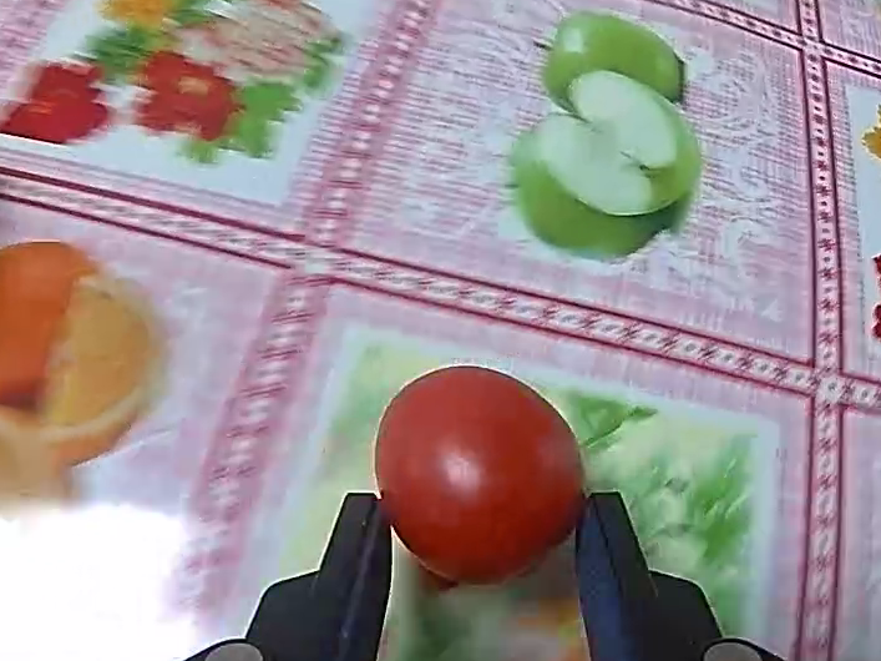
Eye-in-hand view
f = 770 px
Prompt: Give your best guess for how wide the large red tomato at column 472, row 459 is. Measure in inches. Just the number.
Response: 1.2

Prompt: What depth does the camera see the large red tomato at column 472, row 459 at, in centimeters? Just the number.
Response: 11.0

